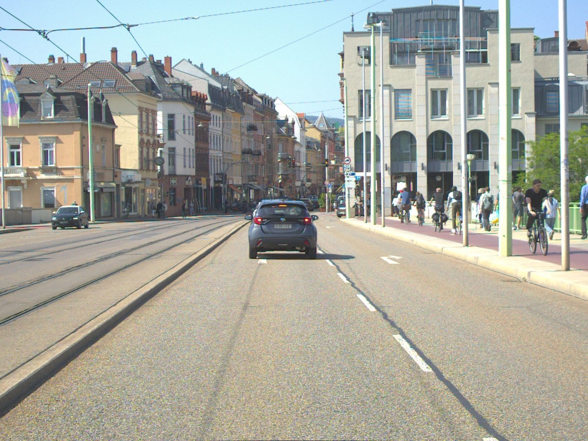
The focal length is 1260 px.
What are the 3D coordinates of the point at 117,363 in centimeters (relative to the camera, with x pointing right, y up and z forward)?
(-161, -130, 1145)

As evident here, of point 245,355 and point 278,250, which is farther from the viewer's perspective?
point 278,250

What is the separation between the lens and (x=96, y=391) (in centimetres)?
984

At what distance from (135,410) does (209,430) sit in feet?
3.61

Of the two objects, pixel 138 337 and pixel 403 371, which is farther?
pixel 138 337

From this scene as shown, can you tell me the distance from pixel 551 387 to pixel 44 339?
5.23m

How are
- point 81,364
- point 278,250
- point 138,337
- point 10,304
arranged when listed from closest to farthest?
point 81,364 < point 138,337 < point 10,304 < point 278,250

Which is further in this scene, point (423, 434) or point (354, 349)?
point (354, 349)

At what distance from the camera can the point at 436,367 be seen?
36.9 feet

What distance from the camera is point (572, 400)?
955cm

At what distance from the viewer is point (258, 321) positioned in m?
15.5

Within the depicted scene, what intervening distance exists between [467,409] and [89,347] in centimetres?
459

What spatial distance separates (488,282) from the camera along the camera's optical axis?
22.8 metres

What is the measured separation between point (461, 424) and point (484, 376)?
7.53 feet

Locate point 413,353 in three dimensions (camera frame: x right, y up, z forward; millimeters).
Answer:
(1168, -1291, 12312)

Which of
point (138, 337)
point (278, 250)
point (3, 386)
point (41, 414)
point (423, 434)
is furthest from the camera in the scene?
point (278, 250)

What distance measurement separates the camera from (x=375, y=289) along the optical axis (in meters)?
20.8

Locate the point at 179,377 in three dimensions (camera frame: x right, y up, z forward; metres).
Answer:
(-0.96, -1.31, 10.63)

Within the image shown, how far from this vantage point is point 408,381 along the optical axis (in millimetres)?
10540

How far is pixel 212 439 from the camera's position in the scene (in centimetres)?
784

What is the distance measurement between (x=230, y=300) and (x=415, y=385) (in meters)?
8.64

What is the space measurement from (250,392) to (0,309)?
7433mm

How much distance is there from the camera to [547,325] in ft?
49.7
